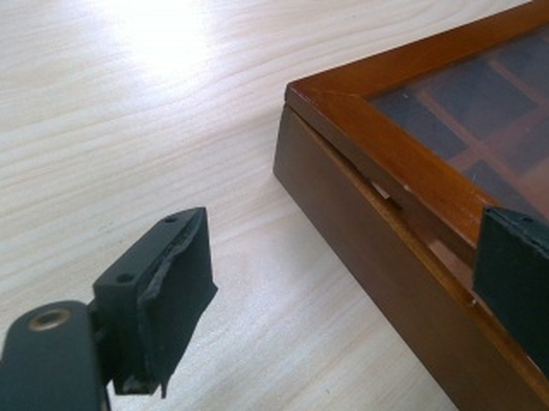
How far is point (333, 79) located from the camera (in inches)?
6.70

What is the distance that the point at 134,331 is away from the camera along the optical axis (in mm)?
66

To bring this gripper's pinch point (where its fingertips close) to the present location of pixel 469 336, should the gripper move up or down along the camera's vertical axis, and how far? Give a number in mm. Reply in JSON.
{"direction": "down", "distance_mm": 37}

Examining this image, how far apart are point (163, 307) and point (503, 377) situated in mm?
107

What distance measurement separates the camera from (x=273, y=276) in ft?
0.58

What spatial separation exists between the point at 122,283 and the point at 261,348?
0.11 m

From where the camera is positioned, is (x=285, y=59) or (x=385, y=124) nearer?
(x=385, y=124)

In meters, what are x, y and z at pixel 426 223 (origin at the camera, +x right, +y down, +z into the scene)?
(0.052, 0.006, 0.123)

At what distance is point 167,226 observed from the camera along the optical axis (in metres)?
0.08

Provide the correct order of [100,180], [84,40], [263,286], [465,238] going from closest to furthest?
[465,238] → [263,286] → [100,180] → [84,40]

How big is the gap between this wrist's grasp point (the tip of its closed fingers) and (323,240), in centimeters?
8.0

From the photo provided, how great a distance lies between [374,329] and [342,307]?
1.8 centimetres

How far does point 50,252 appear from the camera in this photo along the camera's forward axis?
17.5 cm

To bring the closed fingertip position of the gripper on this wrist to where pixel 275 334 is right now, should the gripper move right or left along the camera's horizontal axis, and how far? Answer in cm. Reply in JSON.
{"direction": "left", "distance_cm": 1.9}

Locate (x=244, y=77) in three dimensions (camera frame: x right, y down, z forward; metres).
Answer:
(-0.019, -0.085, 0.251)

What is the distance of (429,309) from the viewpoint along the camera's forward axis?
0.14 metres

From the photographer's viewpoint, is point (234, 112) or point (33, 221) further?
point (234, 112)

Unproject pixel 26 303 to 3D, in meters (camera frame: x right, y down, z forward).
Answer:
(-0.102, 0.041, 0.162)

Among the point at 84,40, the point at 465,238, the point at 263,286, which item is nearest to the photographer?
the point at 465,238

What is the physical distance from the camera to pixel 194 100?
0.771 ft

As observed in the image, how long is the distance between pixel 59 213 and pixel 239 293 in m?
0.09

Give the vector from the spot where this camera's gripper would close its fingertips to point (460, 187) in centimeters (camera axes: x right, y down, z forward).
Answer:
(4.7, -1.4, 1.6)

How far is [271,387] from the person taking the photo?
6.01 inches

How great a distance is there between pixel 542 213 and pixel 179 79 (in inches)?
8.45

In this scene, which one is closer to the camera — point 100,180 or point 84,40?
point 100,180

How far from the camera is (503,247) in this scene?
0.262 ft

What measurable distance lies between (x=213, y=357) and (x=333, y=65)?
0.21m
